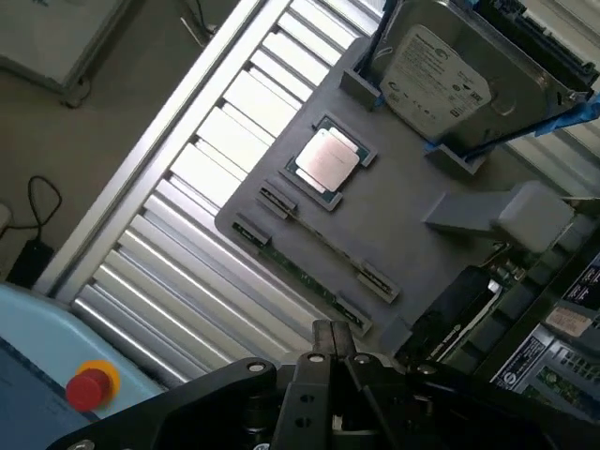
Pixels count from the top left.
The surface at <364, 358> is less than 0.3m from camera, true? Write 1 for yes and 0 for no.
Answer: 1
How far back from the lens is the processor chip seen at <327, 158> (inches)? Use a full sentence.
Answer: The z-distance from the camera to the processor chip seen at <327, 158> is 12in.
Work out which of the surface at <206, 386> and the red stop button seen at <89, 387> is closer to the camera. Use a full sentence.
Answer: Between the red stop button seen at <89, 387> and the surface at <206, 386>, the nearer to the camera turns out to be the surface at <206, 386>.
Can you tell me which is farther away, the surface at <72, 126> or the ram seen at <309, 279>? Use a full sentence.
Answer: Comparing how far the surface at <72, 126> and the ram seen at <309, 279> are from the camera, the farther is the surface at <72, 126>.
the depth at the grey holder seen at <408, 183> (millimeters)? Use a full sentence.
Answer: From where the picture was taken, the grey holder seen at <408, 183> is about 317mm away.
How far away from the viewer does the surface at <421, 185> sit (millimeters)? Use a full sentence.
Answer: The camera sees the surface at <421, 185> at a depth of 317mm.
